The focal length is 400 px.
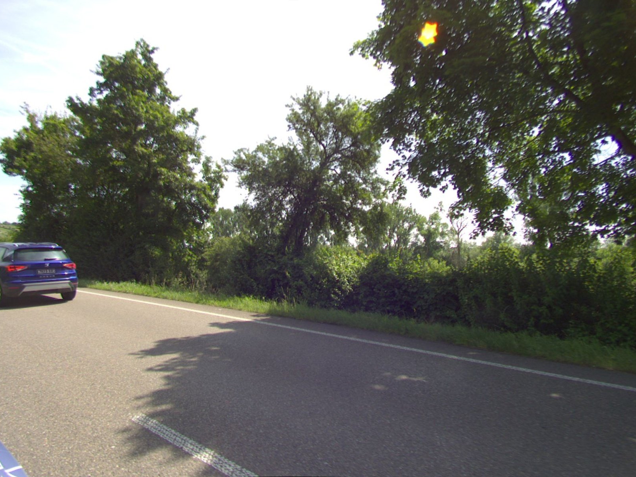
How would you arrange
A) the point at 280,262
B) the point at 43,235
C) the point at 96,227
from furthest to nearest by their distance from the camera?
the point at 43,235 → the point at 96,227 → the point at 280,262

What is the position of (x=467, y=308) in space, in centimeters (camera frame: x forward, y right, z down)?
(837, 307, 140)

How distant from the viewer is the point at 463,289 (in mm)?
8596

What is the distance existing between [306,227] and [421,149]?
5.13 meters

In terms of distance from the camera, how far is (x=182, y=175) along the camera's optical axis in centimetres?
1677

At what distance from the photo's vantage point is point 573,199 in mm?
11556

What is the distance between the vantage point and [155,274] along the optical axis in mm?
15862

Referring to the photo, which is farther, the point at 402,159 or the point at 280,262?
the point at 280,262

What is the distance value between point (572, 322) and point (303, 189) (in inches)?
336

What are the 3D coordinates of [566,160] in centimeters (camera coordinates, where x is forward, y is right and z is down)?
(1221, 736, -225)

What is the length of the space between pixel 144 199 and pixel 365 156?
963 centimetres

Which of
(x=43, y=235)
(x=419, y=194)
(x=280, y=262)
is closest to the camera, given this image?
(x=419, y=194)

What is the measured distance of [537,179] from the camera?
12484 millimetres

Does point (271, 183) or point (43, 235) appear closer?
point (271, 183)

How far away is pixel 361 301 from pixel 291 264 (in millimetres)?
2850

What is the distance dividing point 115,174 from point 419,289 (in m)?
14.3

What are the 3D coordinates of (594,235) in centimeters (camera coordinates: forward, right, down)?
(825, 551, -6)

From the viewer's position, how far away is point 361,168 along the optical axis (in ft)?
49.5

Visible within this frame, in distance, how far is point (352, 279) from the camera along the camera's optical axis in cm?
1037

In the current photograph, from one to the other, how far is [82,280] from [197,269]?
39150 mm

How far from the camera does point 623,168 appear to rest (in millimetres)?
11623

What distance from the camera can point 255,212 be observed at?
1339 centimetres
